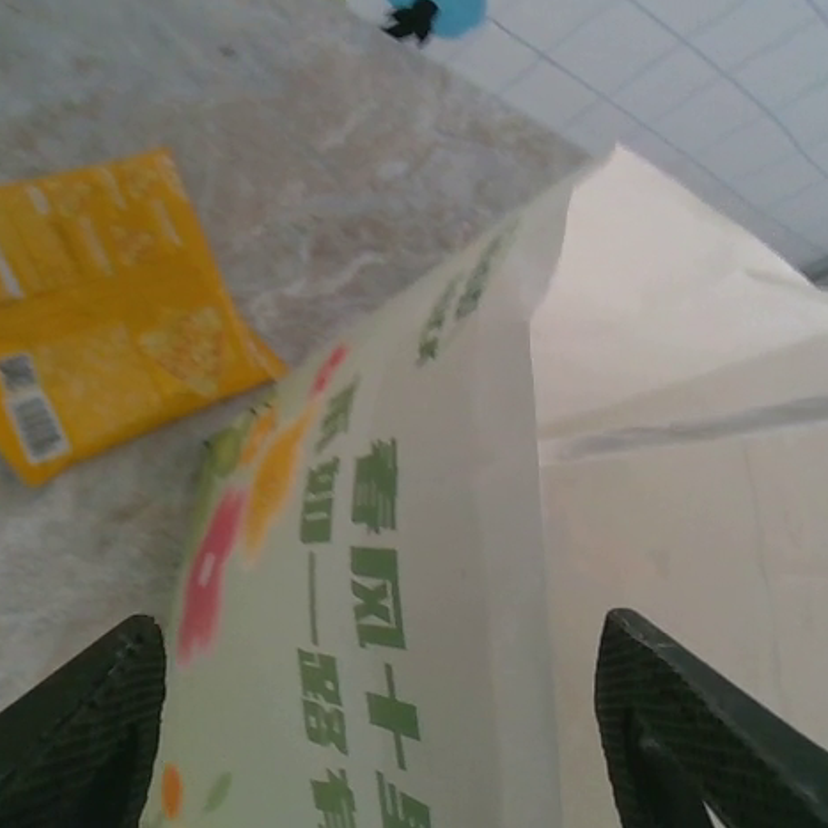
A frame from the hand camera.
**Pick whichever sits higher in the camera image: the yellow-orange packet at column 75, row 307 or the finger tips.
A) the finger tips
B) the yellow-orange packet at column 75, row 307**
B

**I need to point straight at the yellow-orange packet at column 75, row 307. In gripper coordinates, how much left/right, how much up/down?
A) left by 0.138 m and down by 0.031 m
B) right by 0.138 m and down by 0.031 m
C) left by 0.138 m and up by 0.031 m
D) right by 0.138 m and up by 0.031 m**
A

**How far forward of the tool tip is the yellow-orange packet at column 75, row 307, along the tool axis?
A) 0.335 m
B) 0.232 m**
B

